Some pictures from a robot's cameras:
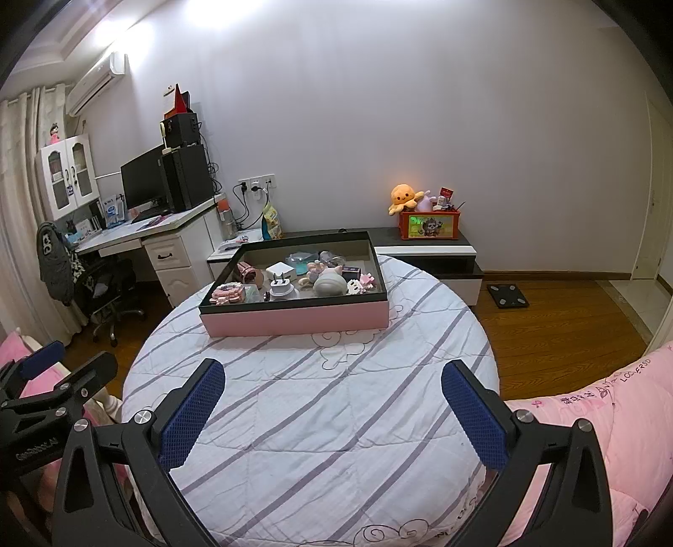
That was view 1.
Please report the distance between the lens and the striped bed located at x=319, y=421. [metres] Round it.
Close to 0.25 meters.

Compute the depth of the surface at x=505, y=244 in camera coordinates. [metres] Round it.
It's 1.48 meters away.

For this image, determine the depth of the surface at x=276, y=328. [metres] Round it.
I'd say 0.37 meters.

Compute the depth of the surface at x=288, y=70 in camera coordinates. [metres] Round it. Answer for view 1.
About 1.07 meters from the camera.

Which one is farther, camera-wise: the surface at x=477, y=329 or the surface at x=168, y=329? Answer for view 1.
The farther one is the surface at x=168, y=329.

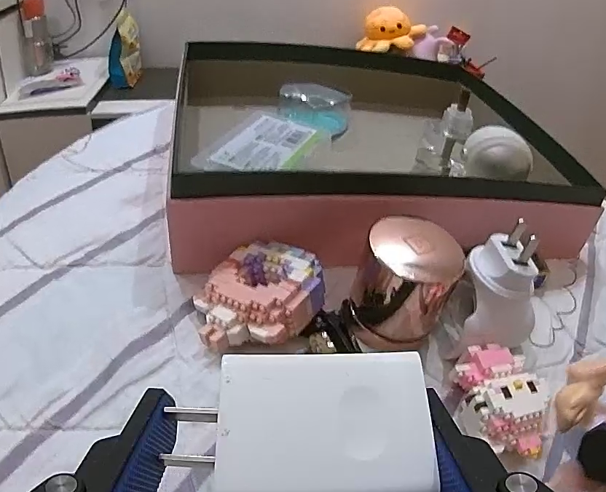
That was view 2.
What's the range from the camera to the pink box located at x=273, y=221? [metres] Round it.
That's 0.22 meters.

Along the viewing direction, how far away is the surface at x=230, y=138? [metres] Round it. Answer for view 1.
Depth: 1.33 meters.

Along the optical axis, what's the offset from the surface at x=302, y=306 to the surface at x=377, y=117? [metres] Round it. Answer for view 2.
by 0.22 meters

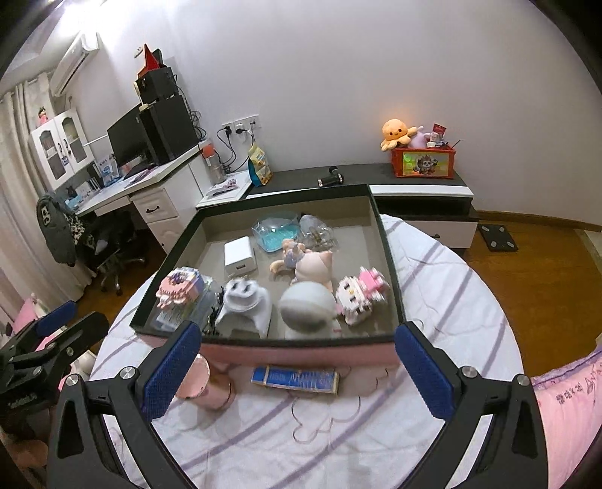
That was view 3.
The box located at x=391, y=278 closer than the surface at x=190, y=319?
Yes

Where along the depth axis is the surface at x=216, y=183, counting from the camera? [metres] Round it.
The surface at x=216, y=183 sits about 1.36 meters away.

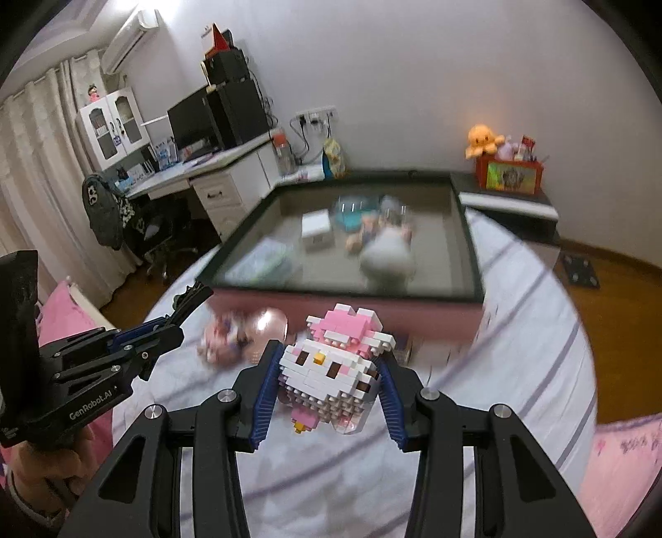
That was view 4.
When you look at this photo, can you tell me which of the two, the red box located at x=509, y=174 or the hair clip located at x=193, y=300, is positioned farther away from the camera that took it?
The red box is farther.

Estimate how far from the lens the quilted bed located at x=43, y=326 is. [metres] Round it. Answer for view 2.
Around 0.19 meters.

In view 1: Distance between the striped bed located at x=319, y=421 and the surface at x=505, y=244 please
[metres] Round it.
Around 1.79 meters, point to point.

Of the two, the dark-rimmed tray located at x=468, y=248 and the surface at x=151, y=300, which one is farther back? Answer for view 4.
The surface at x=151, y=300 sits farther back.

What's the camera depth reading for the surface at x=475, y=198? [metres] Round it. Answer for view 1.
The depth is 1.36 meters.

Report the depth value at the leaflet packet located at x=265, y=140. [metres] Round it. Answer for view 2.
Close to 0.27 meters.

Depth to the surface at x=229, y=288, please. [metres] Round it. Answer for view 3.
The camera is 0.21 meters from the surface at x=229, y=288.

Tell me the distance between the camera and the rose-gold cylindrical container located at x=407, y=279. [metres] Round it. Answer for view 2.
0.18 meters or so.

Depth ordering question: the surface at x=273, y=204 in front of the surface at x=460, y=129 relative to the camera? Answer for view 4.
Yes

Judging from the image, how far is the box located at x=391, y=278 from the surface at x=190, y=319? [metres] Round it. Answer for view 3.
Straight line: 0.21 meters.

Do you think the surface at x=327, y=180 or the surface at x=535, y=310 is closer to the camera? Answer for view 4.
The surface at x=535, y=310 is the nearer one.

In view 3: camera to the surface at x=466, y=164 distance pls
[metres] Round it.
Maybe 1.05 meters.

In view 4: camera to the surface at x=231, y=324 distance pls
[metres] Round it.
I'd estimate 0.24 meters.

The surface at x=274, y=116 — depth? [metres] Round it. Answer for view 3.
Depth: 1.15 meters.

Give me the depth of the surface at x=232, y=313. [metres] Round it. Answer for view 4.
Around 0.25 meters.

